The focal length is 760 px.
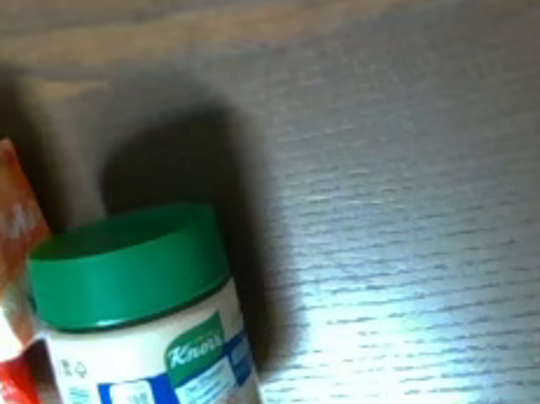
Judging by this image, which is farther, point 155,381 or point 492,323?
point 492,323

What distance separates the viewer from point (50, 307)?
245 mm

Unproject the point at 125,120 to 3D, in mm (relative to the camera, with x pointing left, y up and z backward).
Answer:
(55, 31, -287)

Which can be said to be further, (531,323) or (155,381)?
(531,323)

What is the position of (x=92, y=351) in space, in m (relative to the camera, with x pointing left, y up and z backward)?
(0.055, -0.046, -0.237)

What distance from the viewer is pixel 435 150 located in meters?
0.26

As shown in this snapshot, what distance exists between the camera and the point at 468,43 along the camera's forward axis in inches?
9.76

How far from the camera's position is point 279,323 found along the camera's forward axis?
29.2 cm

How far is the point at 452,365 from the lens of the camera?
0.913 ft

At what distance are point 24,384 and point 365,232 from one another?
0.485 ft

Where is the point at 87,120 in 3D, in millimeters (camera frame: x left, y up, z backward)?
(70, 32, -291)

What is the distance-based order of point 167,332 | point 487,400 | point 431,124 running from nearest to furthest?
point 167,332
point 431,124
point 487,400

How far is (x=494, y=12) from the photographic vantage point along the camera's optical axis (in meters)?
0.24

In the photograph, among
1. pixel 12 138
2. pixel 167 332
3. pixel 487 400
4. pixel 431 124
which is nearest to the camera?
pixel 167 332

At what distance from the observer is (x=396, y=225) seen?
0.886 ft

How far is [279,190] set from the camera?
0.28m

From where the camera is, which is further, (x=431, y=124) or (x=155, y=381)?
(x=431, y=124)

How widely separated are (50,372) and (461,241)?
178mm

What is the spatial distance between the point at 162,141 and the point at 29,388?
113 mm

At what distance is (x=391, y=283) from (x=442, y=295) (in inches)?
0.72

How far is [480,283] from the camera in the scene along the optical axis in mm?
268

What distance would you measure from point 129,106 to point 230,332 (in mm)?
94

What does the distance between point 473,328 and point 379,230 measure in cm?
4.8
